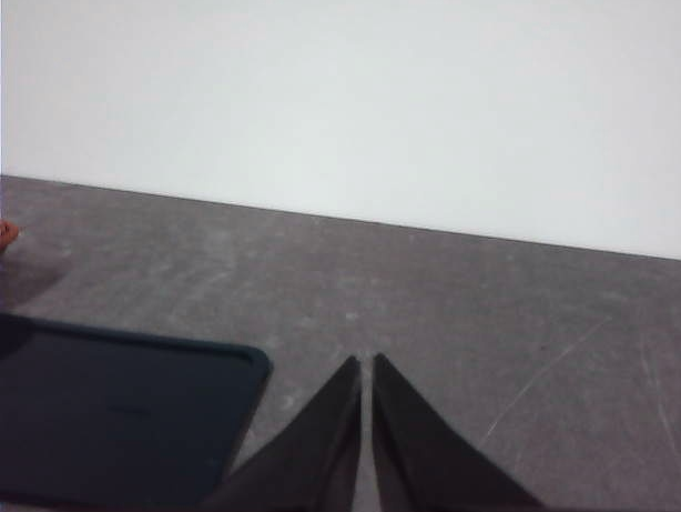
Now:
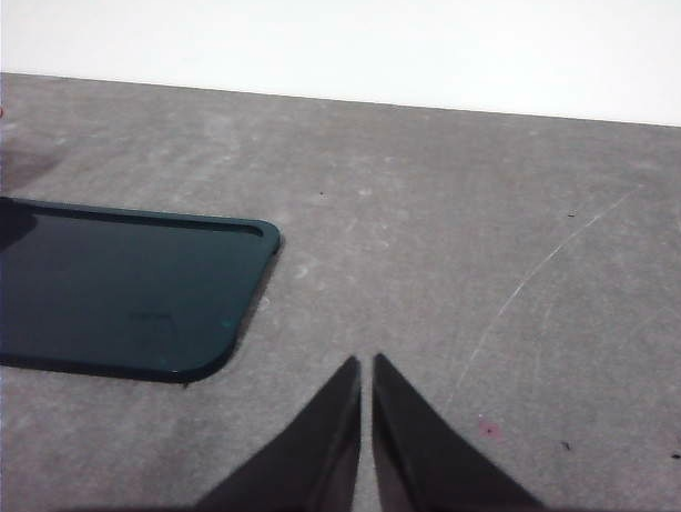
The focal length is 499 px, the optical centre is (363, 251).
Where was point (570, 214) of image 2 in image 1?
[542, 347]
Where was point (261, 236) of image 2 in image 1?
[250, 363]
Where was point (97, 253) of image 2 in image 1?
[92, 378]
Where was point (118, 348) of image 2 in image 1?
[107, 485]
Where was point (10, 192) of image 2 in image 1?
[13, 308]
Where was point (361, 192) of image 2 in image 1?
[347, 316]
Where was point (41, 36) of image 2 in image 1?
[56, 147]
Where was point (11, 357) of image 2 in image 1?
[6, 490]
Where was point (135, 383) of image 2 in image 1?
out of view
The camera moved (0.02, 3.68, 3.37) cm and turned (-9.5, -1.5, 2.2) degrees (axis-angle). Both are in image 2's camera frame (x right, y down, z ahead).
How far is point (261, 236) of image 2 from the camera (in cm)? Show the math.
In image 1: (250, 363)
Lens distortion: small
Corrected for the turn = (250, 363) rotated by (9.5, 1.5, -2.2) degrees = (269, 282)
Disparity in y = 282 - 236 = 46 px
Pixels from centre = 282 - 251 = 31 px
Depth = (focal length * move down - pixels from centre * move ahead) / disparity = (499 * 3.68 - 31 * 3.37) / 46 = (1836.32 - 104.47) / 46 = 1731.85 / 46 = 37.6 cm
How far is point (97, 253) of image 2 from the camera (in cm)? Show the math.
In image 1: (92, 378)
Lens distortion: small
Corrected for the turn = (92, 378) rotated by (9.5, 1.5, -2.2) degrees = (119, 301)
Disparity in y = 301 - 253 = 48 px
Pixels from centre = 301 - 251 = 50 px
Depth = (focal length * move down - pixels from centre * move ahead) / disparity = (499 * 3.68 - 50 * 3.37) / 48 = (1836.32 - 168.5) / 48 = 1667.82 / 48 = 34.7 cm
